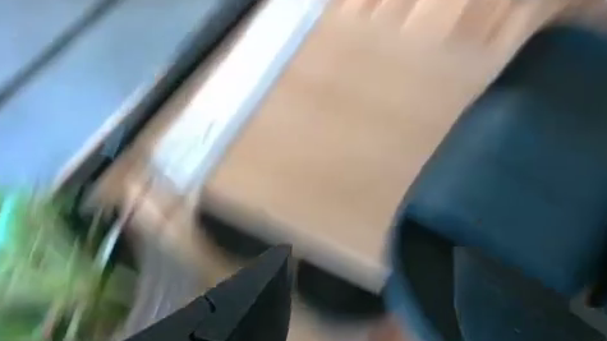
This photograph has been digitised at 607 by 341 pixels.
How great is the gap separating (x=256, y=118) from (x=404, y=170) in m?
0.120

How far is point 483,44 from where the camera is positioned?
54.9cm

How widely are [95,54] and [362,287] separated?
190.4 cm

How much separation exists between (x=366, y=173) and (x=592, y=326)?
23.5 cm

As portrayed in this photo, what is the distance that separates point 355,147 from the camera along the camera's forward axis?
305mm

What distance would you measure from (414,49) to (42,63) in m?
1.981

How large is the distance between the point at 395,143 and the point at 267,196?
0.102 metres

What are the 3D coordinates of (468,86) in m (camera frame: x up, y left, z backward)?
(0.069, -0.135, -0.332)

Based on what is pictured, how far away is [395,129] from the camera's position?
1.023 feet

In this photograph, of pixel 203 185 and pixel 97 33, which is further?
pixel 97 33

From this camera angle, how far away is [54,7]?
208.6cm

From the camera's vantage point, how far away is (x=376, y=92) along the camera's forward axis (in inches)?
13.08

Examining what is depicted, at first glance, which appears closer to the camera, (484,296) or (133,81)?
(484,296)

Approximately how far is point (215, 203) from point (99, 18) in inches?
81.45

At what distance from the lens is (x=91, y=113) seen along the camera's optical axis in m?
1.723

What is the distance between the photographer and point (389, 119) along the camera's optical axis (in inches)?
12.50

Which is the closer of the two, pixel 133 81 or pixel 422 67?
pixel 422 67

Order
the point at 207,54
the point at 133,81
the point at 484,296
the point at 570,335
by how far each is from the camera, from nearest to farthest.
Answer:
1. the point at 570,335
2. the point at 484,296
3. the point at 207,54
4. the point at 133,81

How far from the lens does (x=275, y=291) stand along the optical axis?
82mm

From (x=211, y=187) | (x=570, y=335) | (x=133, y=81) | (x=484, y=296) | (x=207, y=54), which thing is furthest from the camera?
(x=133, y=81)

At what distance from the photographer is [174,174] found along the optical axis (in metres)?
0.301

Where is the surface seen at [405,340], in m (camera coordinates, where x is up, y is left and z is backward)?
(-0.152, -0.092, -0.355)

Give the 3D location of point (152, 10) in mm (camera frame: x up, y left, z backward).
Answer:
(739, 692, -2026)
